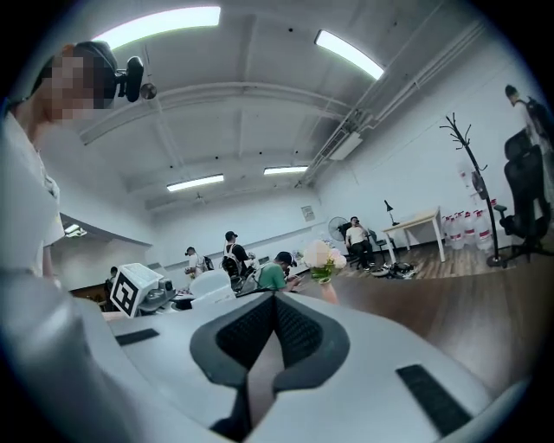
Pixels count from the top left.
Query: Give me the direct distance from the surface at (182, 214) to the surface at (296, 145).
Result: 3.62 metres
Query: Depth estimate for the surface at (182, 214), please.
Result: 3.24 metres
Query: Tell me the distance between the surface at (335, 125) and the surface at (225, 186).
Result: 3.27 metres
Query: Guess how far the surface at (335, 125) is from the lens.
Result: 2.54 metres
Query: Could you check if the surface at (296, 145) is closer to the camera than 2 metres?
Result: no
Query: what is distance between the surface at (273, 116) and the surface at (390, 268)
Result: 3.34 metres
